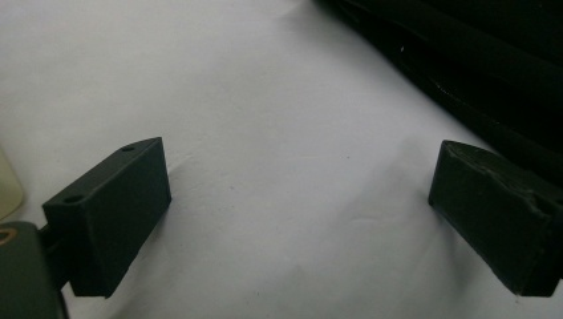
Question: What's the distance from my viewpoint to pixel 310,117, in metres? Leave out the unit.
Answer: 0.112

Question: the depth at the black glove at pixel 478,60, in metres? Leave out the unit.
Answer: 0.110

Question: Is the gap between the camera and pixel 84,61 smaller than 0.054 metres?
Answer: No.

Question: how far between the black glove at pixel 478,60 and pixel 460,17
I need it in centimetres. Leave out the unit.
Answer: 1.8

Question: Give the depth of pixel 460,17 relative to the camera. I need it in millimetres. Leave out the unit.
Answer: 109

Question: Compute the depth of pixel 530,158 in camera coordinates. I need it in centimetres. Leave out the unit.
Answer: 9.9

